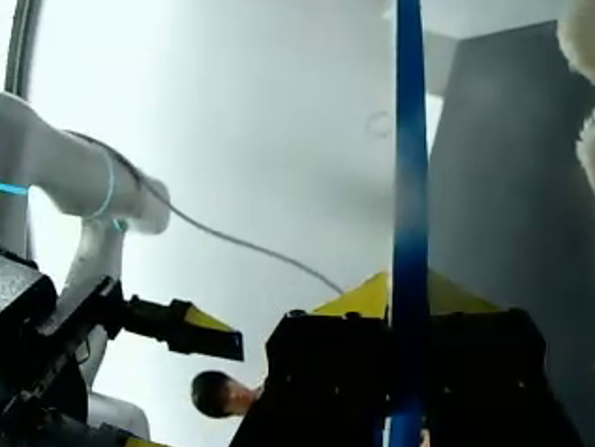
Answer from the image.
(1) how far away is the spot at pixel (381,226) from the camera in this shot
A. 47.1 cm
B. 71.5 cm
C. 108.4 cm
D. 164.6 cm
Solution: D
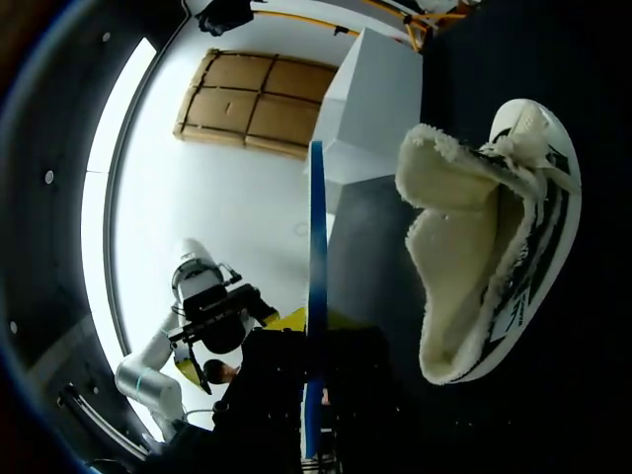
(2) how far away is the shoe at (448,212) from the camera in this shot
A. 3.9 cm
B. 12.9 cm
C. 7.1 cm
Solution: B
